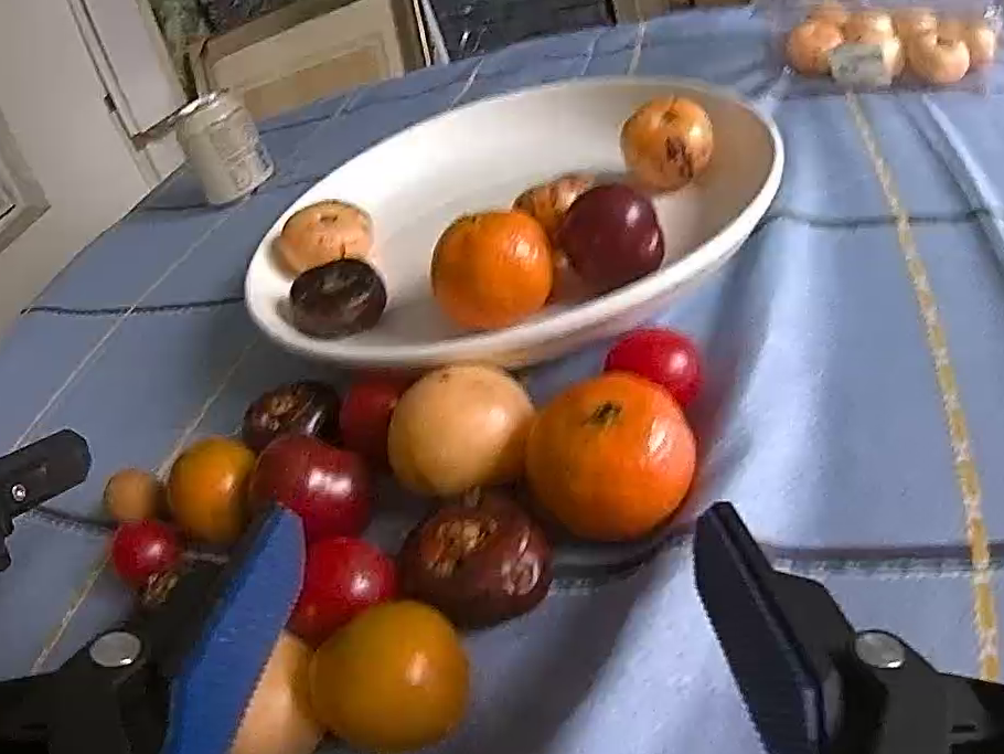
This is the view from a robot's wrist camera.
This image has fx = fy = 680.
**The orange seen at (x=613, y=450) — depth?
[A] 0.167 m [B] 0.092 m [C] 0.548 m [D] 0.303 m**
[A]

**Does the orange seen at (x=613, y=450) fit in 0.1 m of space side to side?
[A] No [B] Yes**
[B]

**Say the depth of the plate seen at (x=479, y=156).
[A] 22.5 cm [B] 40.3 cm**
[B]

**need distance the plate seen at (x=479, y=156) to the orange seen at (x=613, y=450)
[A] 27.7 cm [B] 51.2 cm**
[A]

